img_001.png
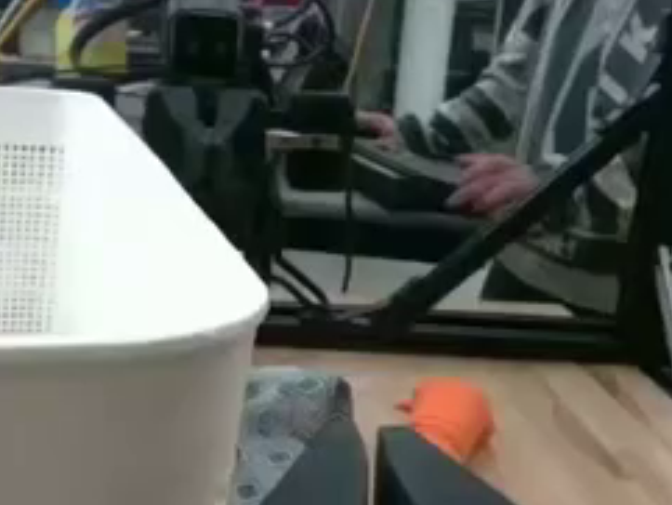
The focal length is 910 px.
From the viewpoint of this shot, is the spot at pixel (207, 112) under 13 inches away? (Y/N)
N
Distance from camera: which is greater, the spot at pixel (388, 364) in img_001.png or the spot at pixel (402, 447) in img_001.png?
the spot at pixel (388, 364) in img_001.png
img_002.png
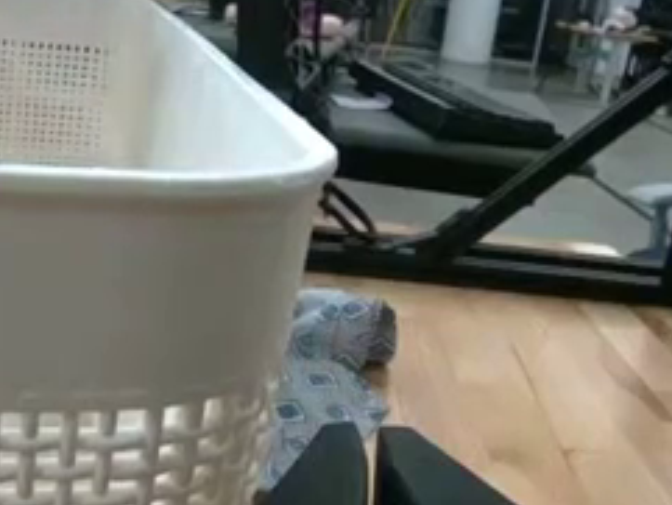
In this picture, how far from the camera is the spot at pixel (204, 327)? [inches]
4.2 inches
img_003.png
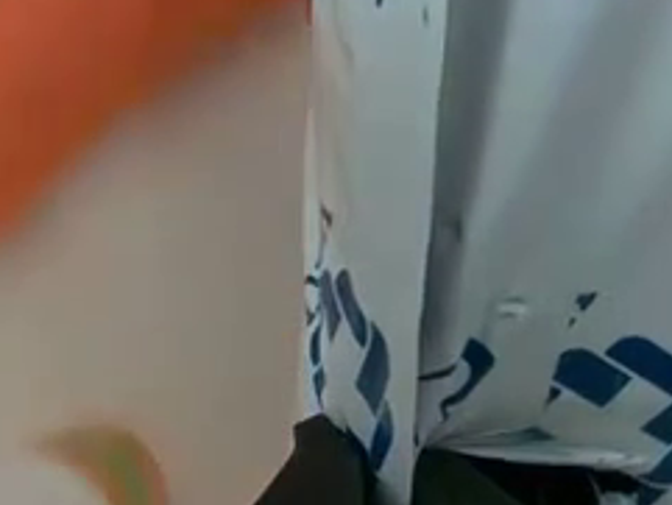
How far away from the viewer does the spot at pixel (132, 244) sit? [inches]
10.1 inches
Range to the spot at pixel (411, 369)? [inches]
3.7 inches
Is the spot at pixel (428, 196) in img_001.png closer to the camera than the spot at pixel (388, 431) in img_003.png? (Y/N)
N
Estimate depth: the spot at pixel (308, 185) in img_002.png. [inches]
4.3 inches
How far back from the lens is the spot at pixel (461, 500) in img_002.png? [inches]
3.3 inches
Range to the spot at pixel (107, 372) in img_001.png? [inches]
4.2 inches
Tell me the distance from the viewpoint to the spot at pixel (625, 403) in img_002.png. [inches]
24.5 inches
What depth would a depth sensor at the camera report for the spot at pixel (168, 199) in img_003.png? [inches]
10.1 inches
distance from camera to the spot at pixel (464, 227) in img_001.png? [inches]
40.9 inches
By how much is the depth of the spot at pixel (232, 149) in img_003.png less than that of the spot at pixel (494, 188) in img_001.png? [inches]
32.2 inches
